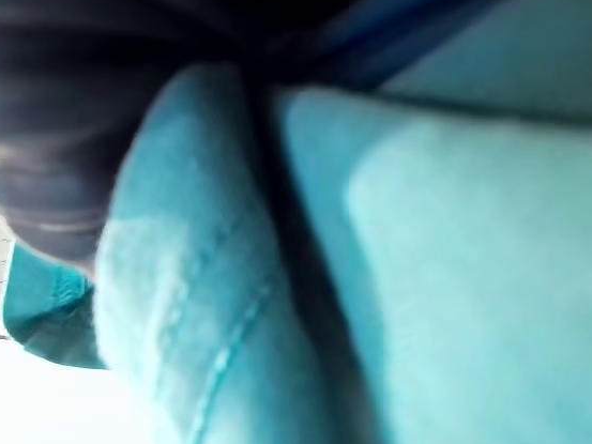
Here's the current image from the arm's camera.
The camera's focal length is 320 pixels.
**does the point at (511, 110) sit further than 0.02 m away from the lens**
Yes

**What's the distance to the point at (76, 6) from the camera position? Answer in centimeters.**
4.2 cm

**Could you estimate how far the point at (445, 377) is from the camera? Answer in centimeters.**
3.9 cm

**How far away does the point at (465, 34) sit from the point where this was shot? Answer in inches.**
1.8 in

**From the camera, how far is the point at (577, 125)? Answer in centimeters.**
3.5 cm

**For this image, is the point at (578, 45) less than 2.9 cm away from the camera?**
No

